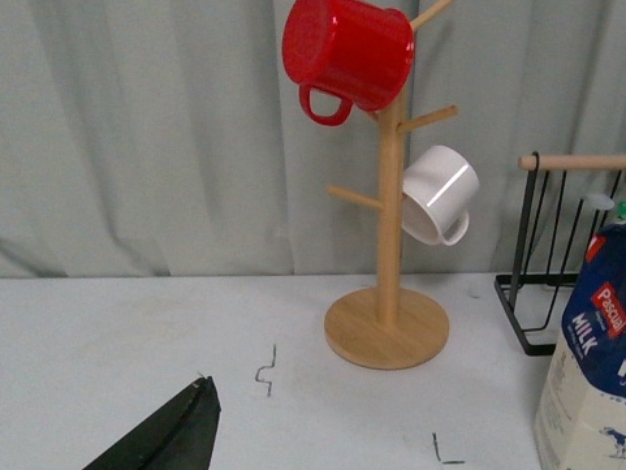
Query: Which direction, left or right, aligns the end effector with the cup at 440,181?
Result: right
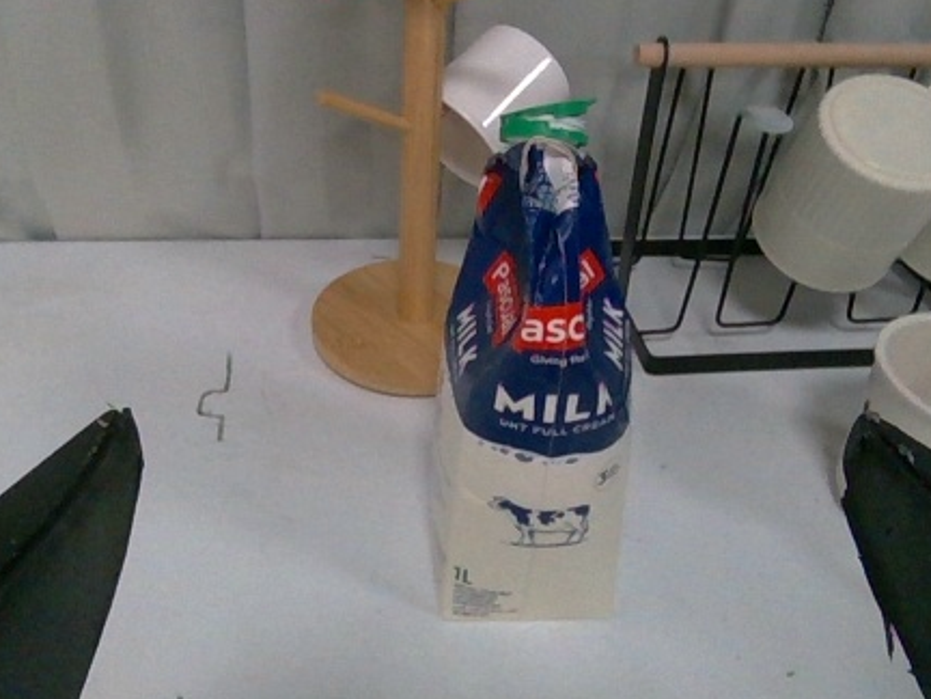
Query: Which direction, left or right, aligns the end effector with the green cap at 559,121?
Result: right
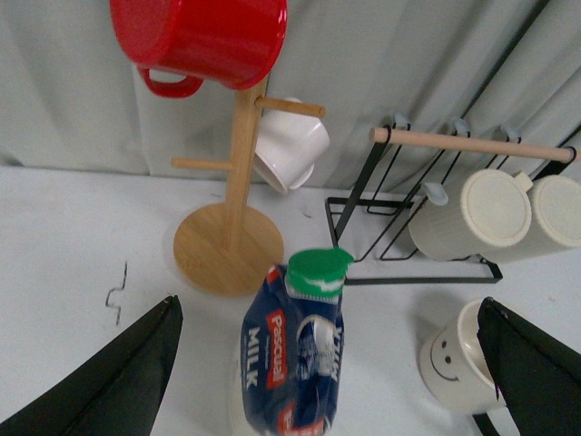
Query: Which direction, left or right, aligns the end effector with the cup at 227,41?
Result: left
